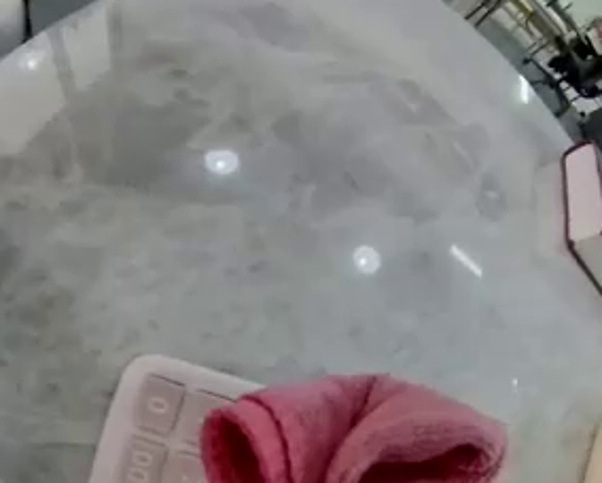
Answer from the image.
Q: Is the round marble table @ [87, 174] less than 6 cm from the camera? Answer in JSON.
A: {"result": false}
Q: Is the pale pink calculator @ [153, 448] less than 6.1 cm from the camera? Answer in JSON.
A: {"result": false}
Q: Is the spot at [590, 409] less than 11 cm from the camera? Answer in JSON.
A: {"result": false}
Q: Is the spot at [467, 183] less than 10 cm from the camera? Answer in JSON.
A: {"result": false}
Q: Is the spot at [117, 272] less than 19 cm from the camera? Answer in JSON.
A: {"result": true}
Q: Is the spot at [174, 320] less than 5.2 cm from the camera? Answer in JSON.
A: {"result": false}
